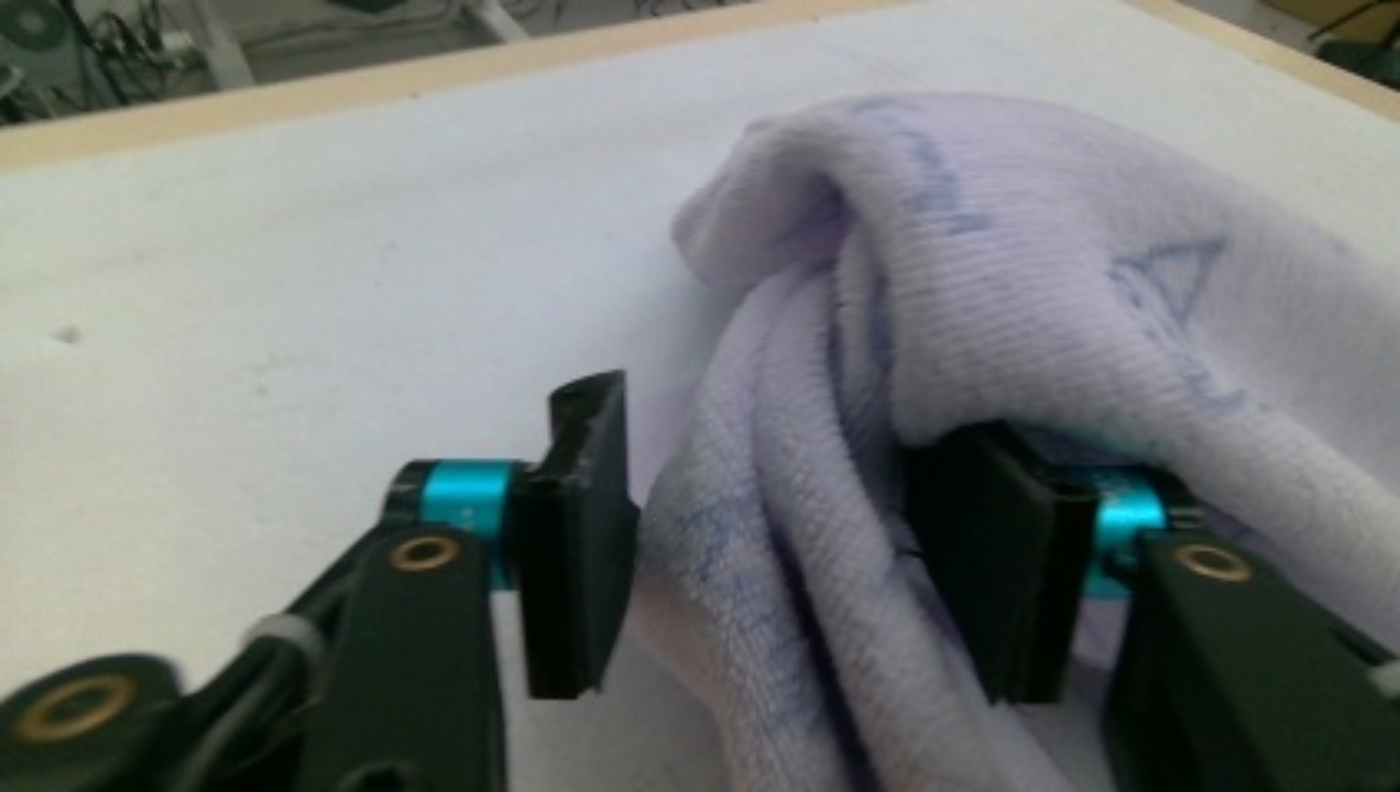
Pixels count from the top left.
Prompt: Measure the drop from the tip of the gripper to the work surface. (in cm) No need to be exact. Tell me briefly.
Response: The drop is 5cm.

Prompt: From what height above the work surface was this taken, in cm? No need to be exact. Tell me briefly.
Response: It's 14cm up.

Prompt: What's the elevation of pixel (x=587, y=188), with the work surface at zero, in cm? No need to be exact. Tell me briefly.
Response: Its height is 0cm.

